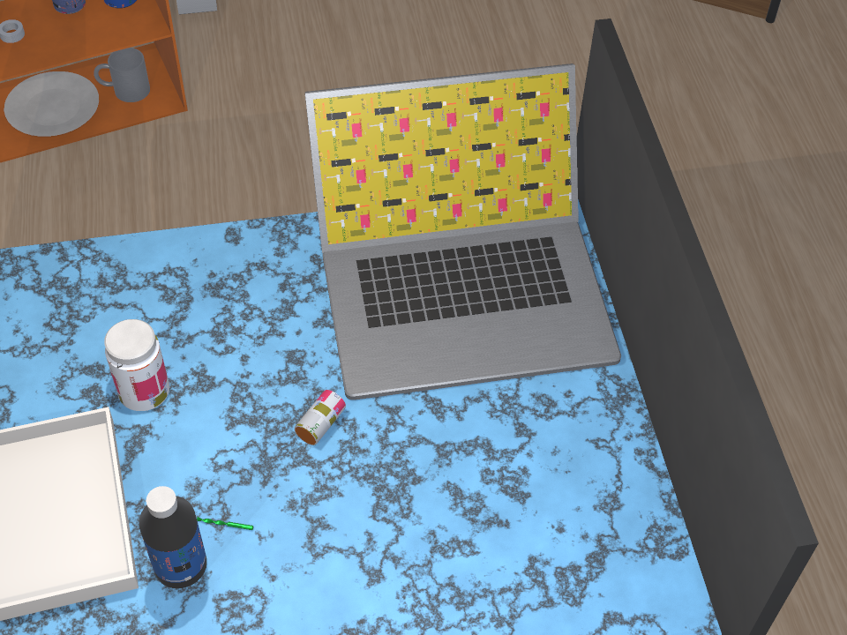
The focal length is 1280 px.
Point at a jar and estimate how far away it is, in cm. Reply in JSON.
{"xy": [137, 364], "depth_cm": 147.1}
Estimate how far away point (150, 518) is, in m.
1.320
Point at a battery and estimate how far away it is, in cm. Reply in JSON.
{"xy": [319, 417], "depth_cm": 150.8}
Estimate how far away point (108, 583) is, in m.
1.382
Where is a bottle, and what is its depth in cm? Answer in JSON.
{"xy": [172, 539], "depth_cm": 132.6}
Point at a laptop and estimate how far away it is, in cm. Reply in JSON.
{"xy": [455, 231], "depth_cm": 170.5}
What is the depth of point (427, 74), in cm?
290.8
